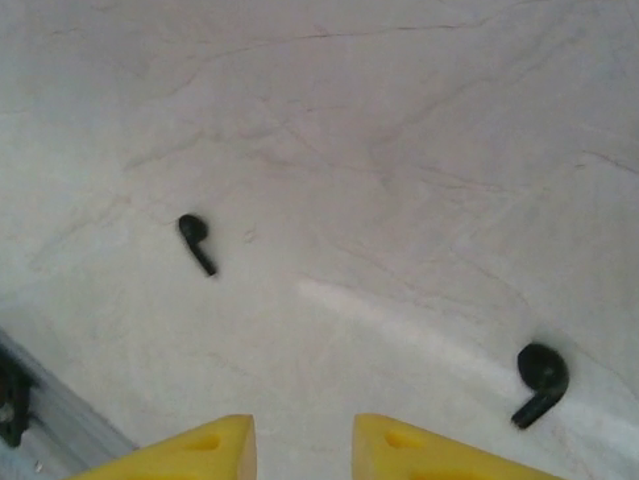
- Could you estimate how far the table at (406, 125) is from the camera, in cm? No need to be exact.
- around 19 cm
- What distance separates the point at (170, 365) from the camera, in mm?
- around 285 mm
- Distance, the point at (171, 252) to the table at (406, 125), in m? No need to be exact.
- around 0.14 m
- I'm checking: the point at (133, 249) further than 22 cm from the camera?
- yes
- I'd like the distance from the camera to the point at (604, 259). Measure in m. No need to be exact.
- around 0.16 m
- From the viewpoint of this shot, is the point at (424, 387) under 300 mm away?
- yes
